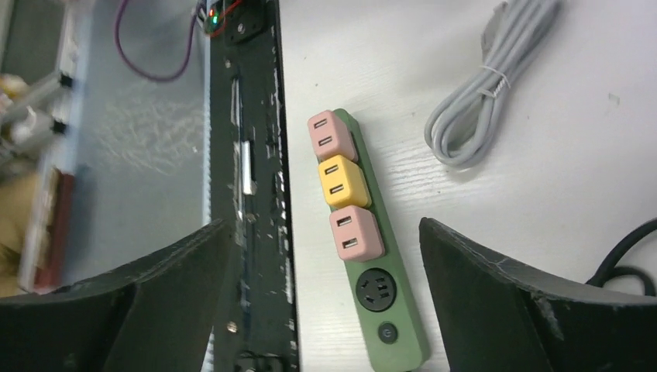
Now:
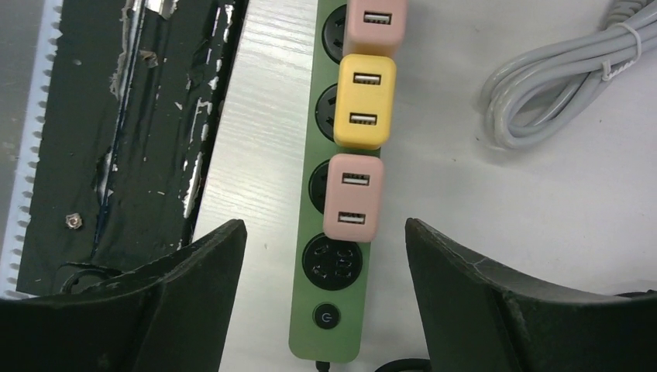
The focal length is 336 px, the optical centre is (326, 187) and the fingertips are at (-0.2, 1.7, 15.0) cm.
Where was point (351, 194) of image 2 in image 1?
[345, 230]
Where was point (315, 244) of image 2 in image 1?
[360, 282]
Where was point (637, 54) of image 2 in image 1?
[501, 75]
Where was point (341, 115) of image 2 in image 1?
[326, 193]
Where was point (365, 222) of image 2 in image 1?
[358, 242]
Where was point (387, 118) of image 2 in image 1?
[349, 183]
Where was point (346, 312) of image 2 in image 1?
[399, 324]
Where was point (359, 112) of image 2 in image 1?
[334, 187]
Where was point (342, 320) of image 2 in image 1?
[399, 331]
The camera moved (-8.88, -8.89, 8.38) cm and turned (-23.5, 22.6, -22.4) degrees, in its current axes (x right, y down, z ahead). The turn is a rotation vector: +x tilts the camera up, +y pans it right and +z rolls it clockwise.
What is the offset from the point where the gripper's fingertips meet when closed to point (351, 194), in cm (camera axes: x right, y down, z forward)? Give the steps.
Match in image 1: (345, 230)
Lens distortion: small
Corrected for the turn = (345, 230) rotated by (23.5, -22.6, 22.4) degrees = (217, 66)
Parallax in x = 217 - 351 = -134 px
Pixels from centre = 217 - 326 = -109 px
Depth = (focal length * move right - pixels from centre * move ahead) / parallax = (336 * (-8.88) - (-109) * 8.38) / (-134) = (-2983.68 - (-913.42)) / (-134) = -2070.26 / (-134) = 15.4 cm
Right of the camera = (x - centre x) * depth / focal length = (351 - 326) * 15.4 / 336 = 1.1 cm
Down from the camera = (y - centre y) * depth / focal length = (194 - 187) * 15.4 / 336 = 0.3 cm
From the fingertips = (right, down, depth) - fingertips = (1.1, 0.3, 15.4) - (-0.2, 1.7, 15.0) = (1.3, -1.4, 0.4) cm
Would the fingertips close on that exact spot? maybe
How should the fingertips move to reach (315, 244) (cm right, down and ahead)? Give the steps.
Match in image 1: (360, 282)
Lens distortion: small
Corrected for the turn = (360, 282) rotated by (23.5, -22.6, 22.4) degrees = (214, 123)
Parallax in y = 123 - 244 = -121 px
Pixels from centre = 123 - 187 = -64 px
Depth = (focal length * move down - pixels from centre * move ahead) / parallax = (336 * (-8.89) - (-64) * 8.38) / (-121) = (-2987.04 - (-536.32)) / (-121) = -2450.72 / (-121) = 20.3 cm
Right of the camera = (x - centre x) * depth / focal length = (315 - 326) * 20.3 / 336 = -0.7 cm
Down from the camera = (y - centre y) * depth / focal length = (244 - 187) * 20.3 / 336 = 3.4 cm
From the fingertips = (right, down, depth) - fingertips = (-0.7, 3.4, 20.3) - (-0.2, 1.7, 15.0) = (-0.5, 1.7, 5.3) cm
Would the fingertips close on that exact spot? no
